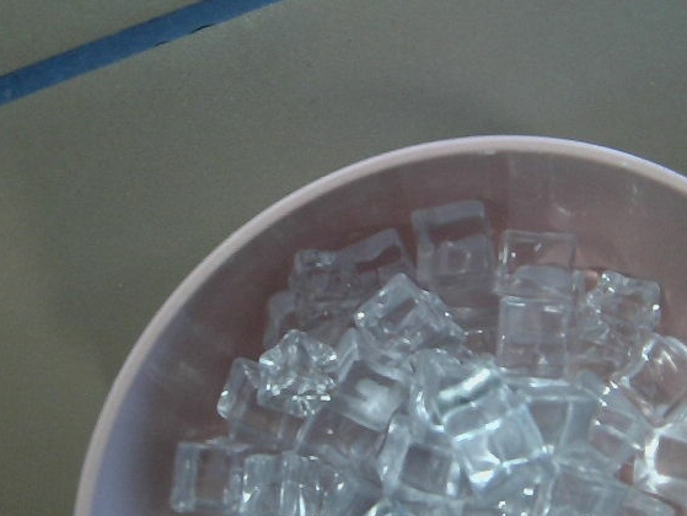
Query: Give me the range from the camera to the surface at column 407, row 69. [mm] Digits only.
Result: 224
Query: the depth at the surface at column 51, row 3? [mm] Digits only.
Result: 216
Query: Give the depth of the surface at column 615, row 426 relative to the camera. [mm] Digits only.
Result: 181
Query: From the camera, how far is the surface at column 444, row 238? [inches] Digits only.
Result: 7.0
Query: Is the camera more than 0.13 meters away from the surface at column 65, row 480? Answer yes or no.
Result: Yes
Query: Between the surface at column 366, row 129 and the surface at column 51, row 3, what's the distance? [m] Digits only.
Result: 0.129
